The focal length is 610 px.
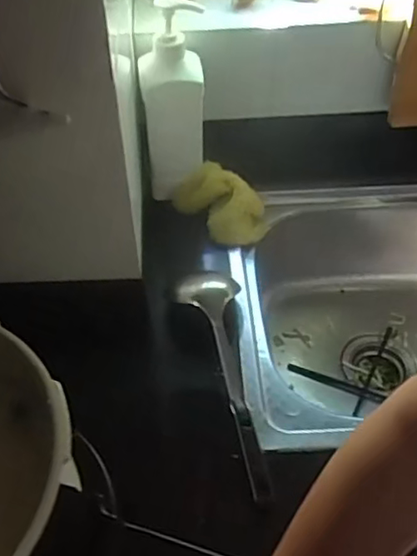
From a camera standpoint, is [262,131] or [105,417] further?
[262,131]

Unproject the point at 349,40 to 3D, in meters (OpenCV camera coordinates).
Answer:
(0.182, -0.307, 0.790)

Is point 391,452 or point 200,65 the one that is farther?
point 200,65

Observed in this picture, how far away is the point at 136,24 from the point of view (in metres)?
0.774

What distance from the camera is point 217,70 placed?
810 mm

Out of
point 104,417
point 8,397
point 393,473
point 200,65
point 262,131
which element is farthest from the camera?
point 262,131

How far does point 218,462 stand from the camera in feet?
2.117

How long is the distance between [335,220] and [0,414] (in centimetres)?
59.0

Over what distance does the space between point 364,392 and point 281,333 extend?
153 mm

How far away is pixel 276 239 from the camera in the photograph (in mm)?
944

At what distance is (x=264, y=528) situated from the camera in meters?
0.611

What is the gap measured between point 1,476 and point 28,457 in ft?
0.087

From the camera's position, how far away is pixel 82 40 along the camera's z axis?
0.469 m

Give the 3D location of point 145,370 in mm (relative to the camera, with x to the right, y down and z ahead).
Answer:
(-70, 102, 671)

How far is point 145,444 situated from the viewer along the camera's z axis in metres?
0.642

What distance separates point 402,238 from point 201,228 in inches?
12.31

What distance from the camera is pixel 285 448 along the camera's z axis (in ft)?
2.141

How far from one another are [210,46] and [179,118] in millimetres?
98

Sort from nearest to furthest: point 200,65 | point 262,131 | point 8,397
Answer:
point 8,397 < point 200,65 < point 262,131

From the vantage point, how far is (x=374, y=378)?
94.2 centimetres

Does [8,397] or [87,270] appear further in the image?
[87,270]

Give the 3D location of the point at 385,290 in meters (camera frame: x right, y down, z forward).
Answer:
(0.285, 0.019, 1.006)

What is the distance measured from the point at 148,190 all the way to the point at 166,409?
333mm
